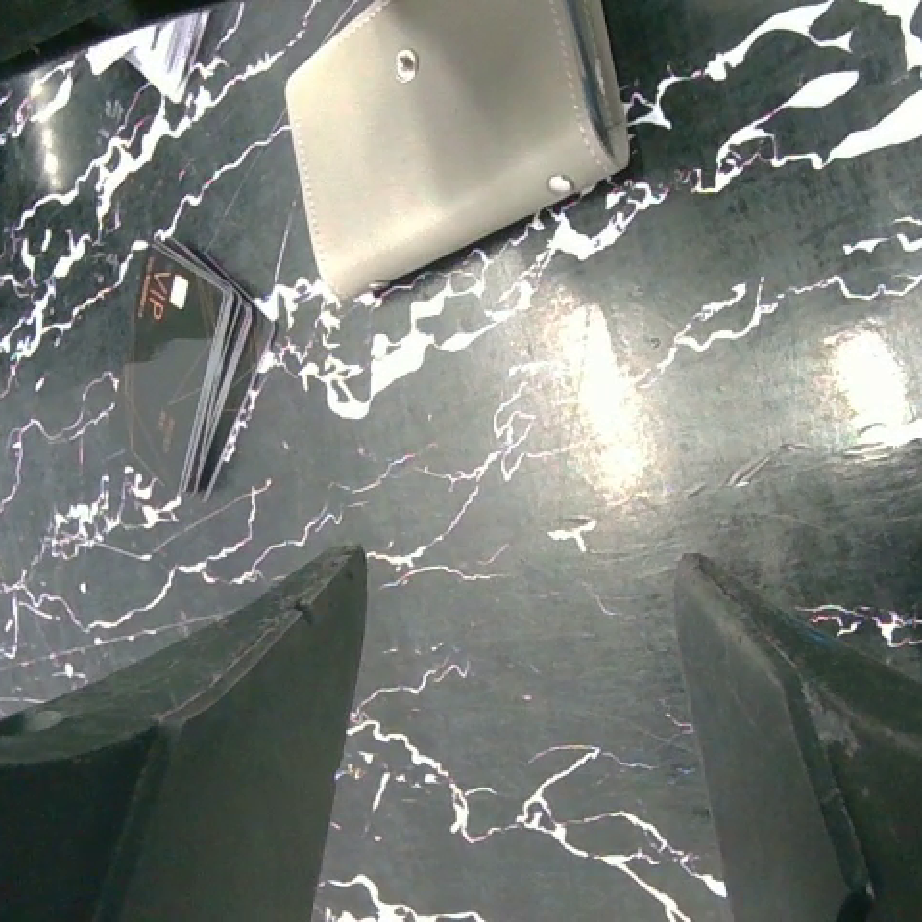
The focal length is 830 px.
Tell me how much farther the gripper must advance to line up with the taupe card holder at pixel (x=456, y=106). No need to be exact. Say it as you would aloud.
Answer:
five inches
Can you confirm the jaws are lined up with the taupe card holder to within 0.4 inches? Answer yes or no.
Answer:
no
